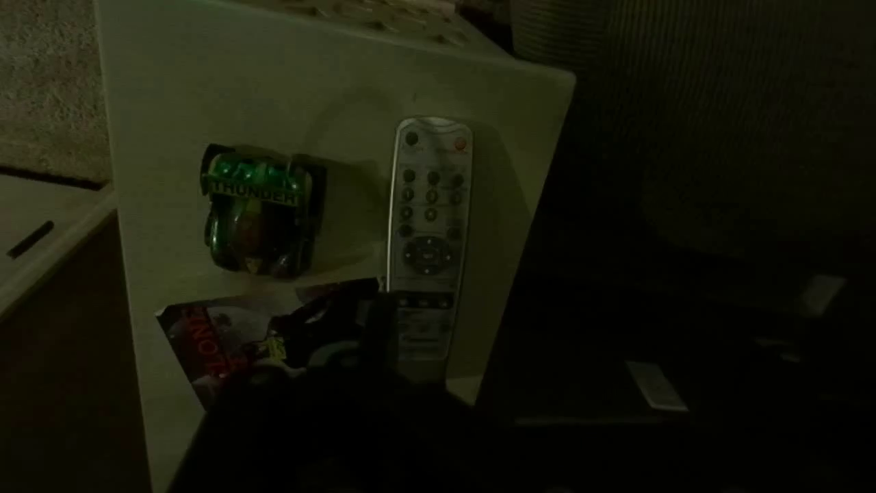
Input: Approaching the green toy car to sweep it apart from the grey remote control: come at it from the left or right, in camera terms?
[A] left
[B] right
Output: B
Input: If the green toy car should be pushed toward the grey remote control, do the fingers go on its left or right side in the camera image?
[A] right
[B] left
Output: B
